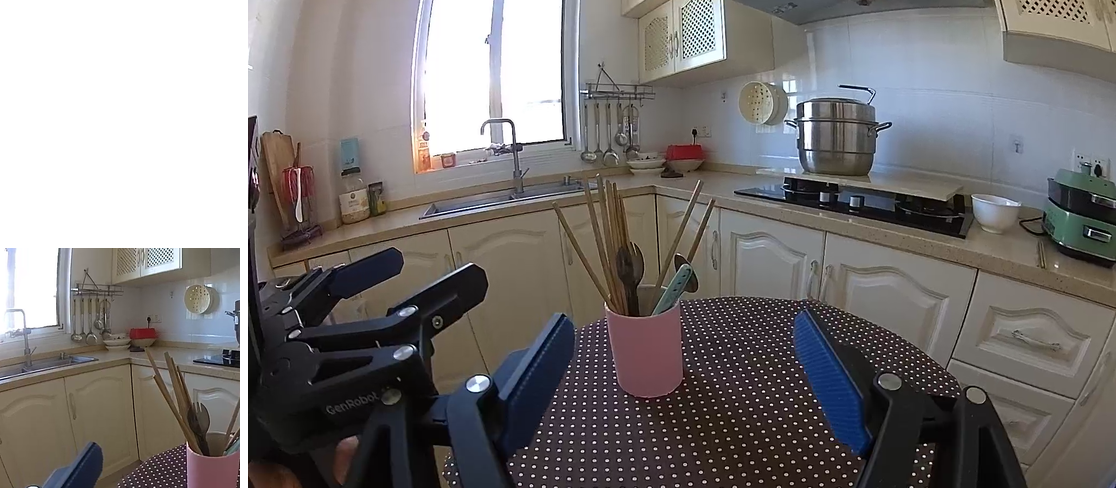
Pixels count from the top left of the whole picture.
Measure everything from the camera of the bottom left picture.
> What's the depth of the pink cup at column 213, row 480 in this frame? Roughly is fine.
approx. 28 cm
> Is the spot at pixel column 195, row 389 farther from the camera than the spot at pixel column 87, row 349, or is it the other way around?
the spot at pixel column 87, row 349
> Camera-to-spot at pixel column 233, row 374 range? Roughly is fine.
approx. 86 cm
